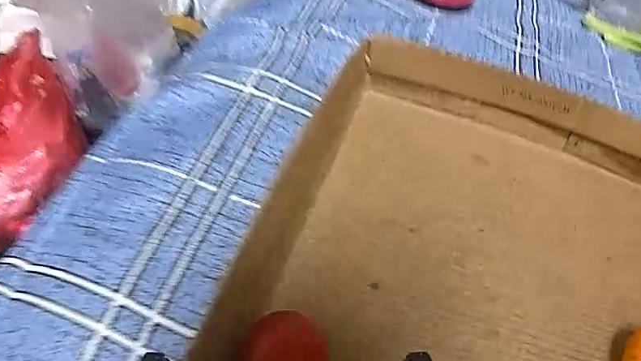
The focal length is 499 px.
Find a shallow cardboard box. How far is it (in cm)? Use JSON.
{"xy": [533, 109], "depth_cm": 25.3}
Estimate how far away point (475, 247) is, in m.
0.219
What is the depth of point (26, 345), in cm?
17.2
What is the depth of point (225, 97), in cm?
26.7
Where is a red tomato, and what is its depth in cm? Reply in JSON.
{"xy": [283, 354], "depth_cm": 16.1}
